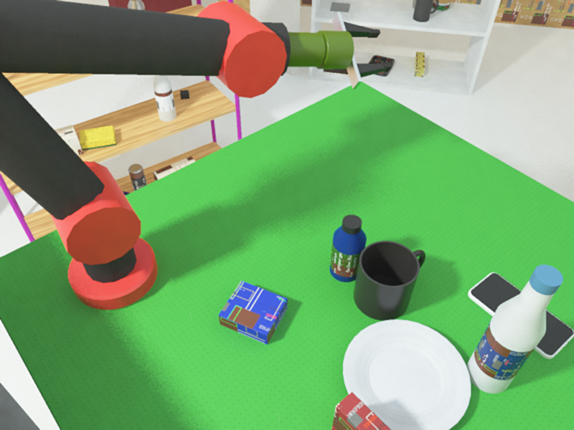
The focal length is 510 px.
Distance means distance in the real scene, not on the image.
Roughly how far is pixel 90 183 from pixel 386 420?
500 mm

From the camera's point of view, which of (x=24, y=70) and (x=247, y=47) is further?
(x=247, y=47)

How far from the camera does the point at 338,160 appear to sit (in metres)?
1.064

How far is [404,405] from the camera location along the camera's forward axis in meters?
0.698

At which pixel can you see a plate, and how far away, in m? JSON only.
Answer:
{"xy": [407, 375], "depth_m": 0.728}

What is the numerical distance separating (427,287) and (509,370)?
20.2 centimetres

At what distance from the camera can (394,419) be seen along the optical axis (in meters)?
0.677

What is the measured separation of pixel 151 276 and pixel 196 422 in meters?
0.246

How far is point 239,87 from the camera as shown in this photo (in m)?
0.746

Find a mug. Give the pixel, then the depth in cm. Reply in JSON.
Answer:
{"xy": [389, 271], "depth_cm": 84.2}

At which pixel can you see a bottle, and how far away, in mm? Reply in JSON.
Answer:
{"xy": [347, 249], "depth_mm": 787}

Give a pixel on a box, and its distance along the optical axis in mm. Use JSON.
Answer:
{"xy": [253, 312], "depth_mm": 771}

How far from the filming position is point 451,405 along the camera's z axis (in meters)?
0.689

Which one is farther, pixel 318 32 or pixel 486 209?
pixel 486 209

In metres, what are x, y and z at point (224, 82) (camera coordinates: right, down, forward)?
(-0.091, -0.192, 0.742)

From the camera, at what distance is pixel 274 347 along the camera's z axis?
761 mm

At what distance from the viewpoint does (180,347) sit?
760 millimetres

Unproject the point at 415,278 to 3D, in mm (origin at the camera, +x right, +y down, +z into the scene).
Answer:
(187, 92, 745)

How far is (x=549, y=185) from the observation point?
205.9cm

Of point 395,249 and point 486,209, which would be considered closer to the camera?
point 395,249

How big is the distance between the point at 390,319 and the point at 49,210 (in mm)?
516
